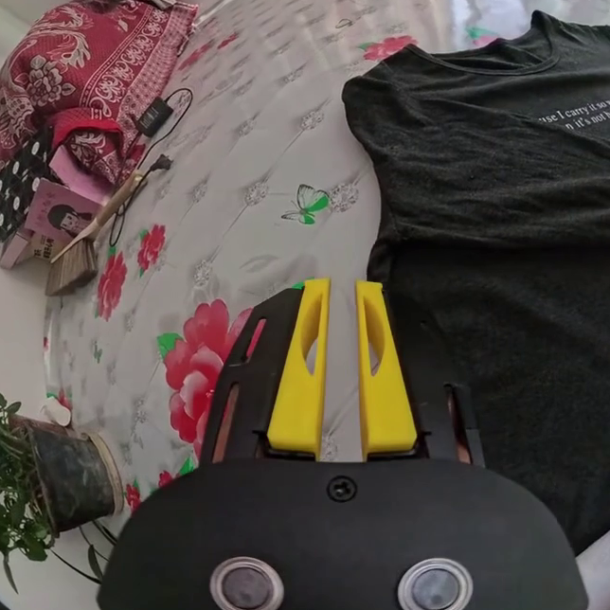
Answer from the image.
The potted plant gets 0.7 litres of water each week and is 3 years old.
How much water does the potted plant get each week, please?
0.7 litres
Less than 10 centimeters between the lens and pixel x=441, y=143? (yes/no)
No.
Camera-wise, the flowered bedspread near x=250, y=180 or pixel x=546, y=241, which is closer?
pixel x=546, y=241
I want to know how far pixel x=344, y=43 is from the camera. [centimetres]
29.9
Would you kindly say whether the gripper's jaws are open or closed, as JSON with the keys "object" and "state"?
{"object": "gripper jaws", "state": "open"}
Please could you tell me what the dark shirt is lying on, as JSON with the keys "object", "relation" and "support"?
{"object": "dark shirt", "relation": "on", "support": "pale cover printed with flowers"}
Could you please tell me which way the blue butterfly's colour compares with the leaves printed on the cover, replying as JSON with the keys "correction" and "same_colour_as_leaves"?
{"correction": "The butterfly is green, not blue", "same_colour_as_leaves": true}
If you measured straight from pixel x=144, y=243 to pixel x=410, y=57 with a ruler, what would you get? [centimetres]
49.3
